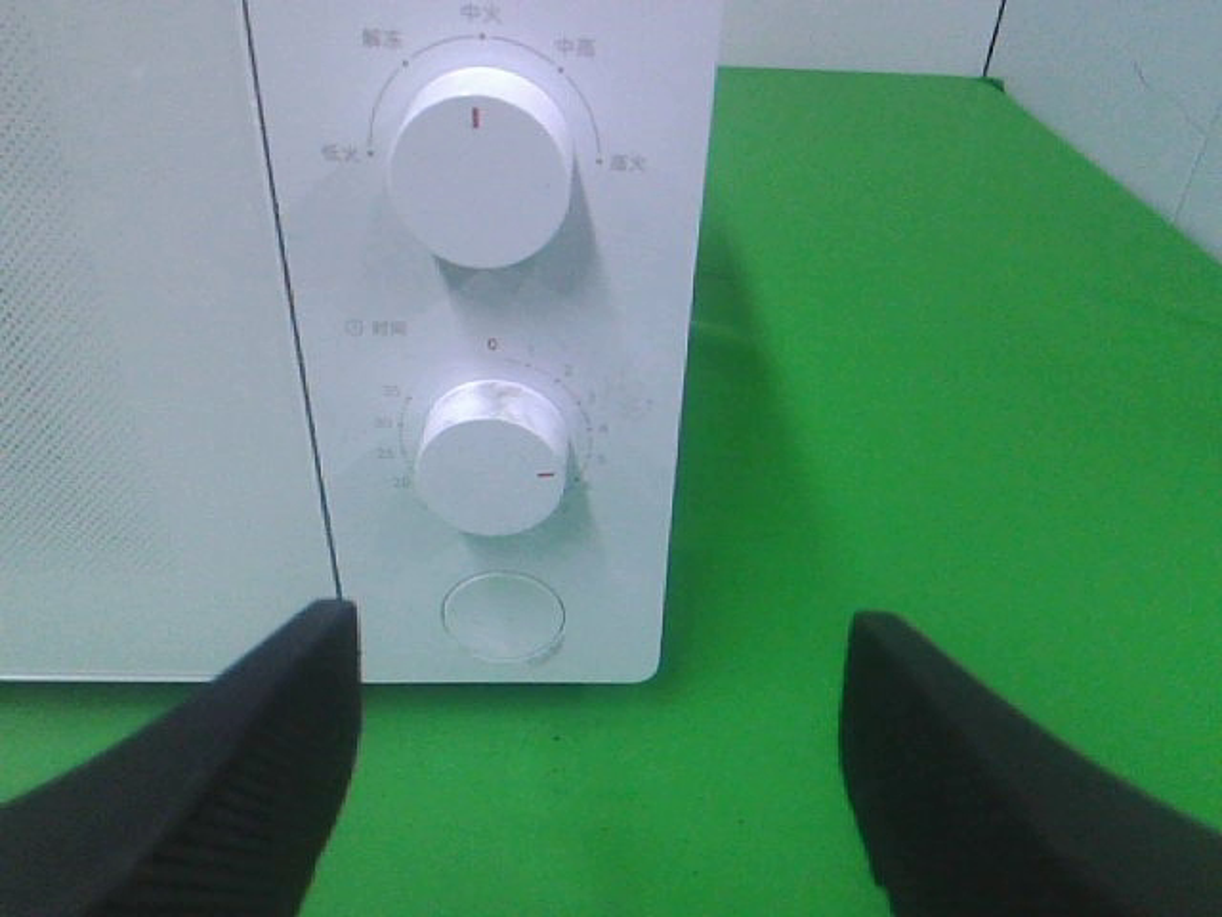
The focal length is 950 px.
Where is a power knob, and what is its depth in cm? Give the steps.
Location: (478, 169)
Edges: (474, 266), (485, 67)
Span in pixels = √((485 − 474)² + (266 − 67)²) = 199 px
True span ≈ 3.9 cm
Depth = focal length × true span / span in pixels = 950 × 3.9 / 199 = 18.6 cm
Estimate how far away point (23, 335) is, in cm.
22.4
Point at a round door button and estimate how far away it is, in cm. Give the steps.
Location: (503, 618)
Edges: (443, 618), (564, 618)
Span in pixels = 564 − 443 = 121 px
True span ≈ 3.4 cm
Depth = focal length × true span / span in pixels = 950 × 3.4 / 121 = 26.7 cm
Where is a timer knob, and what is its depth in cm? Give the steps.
Location: (495, 453)
Edges: (492, 381), (492, 535)
Span in pixels = 535 − 381 = 154 px
True span ≈ 3.9 cm
Depth = focal length × true span / span in pixels = 950 × 3.9 / 154 = 24.1 cm
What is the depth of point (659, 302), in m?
0.224
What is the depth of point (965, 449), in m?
0.435
